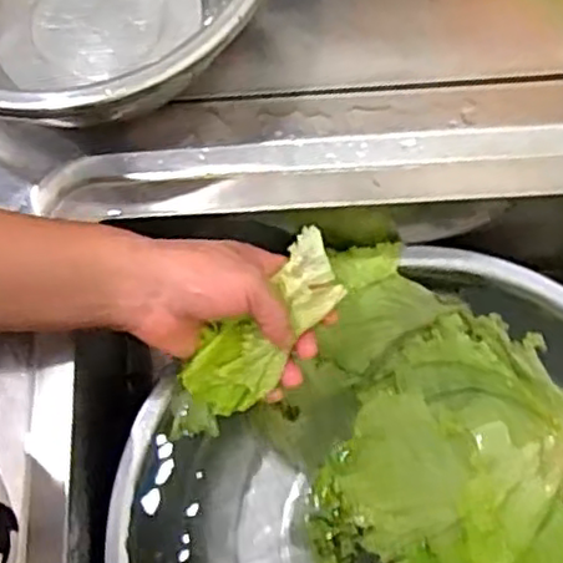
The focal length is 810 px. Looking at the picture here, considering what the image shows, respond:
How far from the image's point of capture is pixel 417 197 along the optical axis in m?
0.481

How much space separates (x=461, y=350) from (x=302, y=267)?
14.5cm

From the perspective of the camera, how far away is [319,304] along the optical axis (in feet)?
1.556

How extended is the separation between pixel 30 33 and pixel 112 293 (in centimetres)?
20.4

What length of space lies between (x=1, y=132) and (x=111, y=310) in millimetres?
153

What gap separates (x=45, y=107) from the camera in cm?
39.4

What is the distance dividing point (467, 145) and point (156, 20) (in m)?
0.212

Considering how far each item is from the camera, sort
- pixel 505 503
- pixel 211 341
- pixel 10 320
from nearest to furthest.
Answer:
pixel 10 320, pixel 211 341, pixel 505 503

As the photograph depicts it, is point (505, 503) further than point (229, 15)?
Yes

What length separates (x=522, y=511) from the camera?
20.08 inches

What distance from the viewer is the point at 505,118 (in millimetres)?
492

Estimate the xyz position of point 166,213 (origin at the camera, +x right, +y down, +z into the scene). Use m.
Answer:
(-0.070, -0.041, 0.483)

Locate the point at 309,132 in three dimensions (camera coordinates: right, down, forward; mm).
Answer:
(17, -91, 492)

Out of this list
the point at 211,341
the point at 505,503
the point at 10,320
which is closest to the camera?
the point at 10,320

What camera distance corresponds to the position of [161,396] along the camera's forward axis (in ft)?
1.748

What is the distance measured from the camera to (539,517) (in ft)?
1.673

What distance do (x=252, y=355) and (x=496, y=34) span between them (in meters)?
0.251

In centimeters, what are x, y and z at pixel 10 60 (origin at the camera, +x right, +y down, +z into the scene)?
(-17.1, -14.0, 50.3)

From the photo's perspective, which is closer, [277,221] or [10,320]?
[10,320]

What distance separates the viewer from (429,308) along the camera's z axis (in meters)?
0.561

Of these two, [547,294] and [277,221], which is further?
[547,294]

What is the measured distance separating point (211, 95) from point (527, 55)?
0.646ft

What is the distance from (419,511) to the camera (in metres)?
0.518
